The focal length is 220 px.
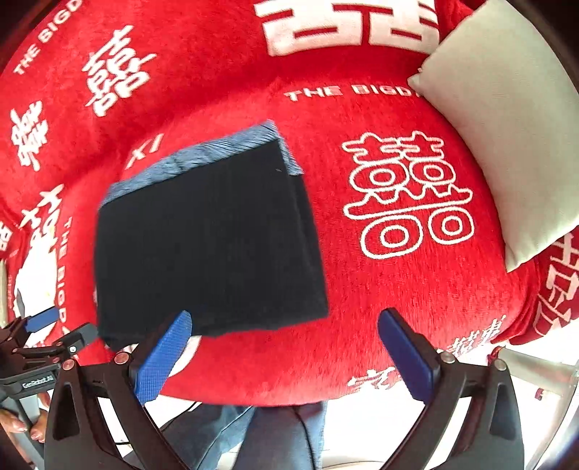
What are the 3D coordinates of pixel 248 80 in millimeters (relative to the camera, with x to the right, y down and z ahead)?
(-62, -276, 294)

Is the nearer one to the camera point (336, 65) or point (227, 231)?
point (227, 231)

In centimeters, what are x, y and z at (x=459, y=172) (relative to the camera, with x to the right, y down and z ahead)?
(22.9, -9.8, 22.0)

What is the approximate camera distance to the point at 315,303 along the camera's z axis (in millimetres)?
151

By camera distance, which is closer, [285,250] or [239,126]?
[285,250]

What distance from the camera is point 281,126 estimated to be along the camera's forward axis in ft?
0.912

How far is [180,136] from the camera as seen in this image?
1.034 ft

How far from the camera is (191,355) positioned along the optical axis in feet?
0.749

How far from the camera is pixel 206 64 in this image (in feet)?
0.798

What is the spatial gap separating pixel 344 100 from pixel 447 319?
32.8 cm

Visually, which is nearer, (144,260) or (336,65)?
(144,260)

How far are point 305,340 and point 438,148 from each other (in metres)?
0.299

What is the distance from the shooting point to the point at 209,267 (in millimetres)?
172

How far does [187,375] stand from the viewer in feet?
0.757

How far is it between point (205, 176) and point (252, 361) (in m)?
0.196

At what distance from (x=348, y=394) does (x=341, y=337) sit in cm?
9.5

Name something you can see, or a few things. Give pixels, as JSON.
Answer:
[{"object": "pale cushion", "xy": [507, 119]}]

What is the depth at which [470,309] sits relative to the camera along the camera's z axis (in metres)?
0.193
